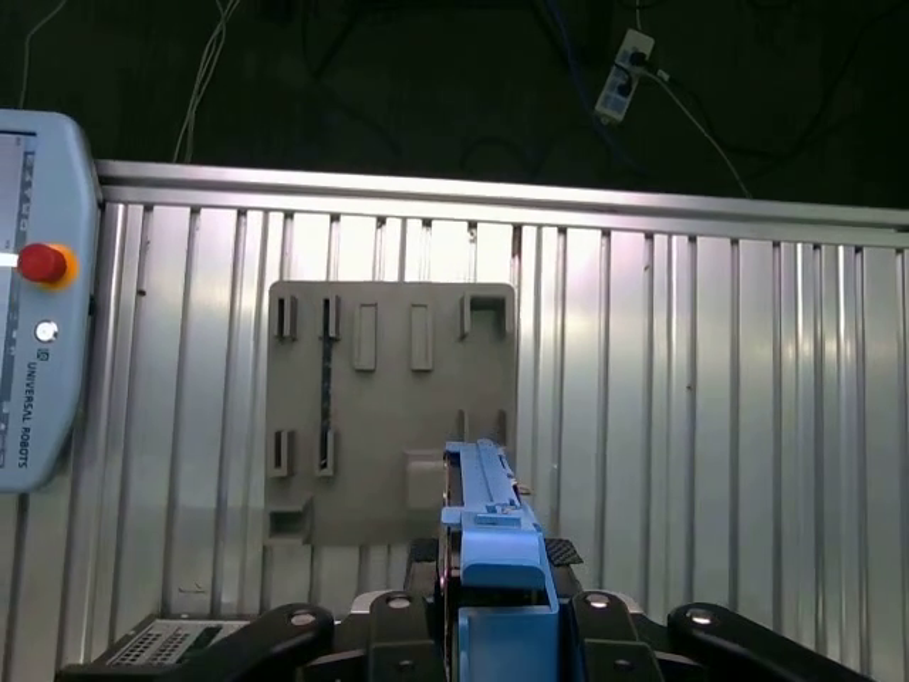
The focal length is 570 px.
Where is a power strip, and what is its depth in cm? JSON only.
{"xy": [614, 103], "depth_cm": 137.2}
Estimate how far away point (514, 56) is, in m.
1.373
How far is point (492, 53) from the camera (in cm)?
137.1
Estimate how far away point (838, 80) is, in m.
1.428
